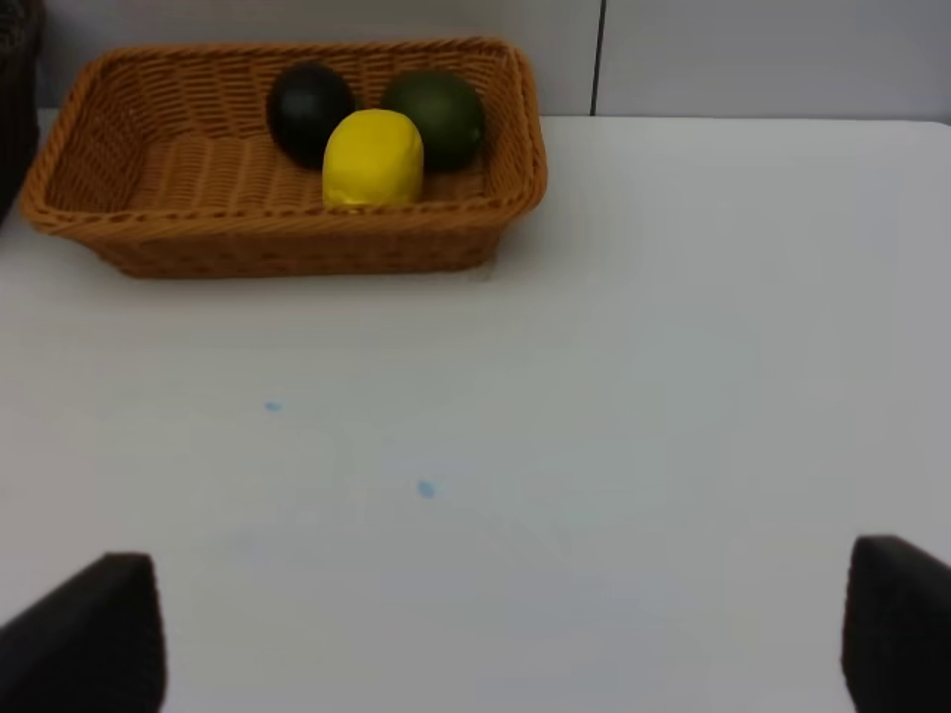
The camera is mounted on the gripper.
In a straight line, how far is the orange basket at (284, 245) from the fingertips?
41.3 cm.
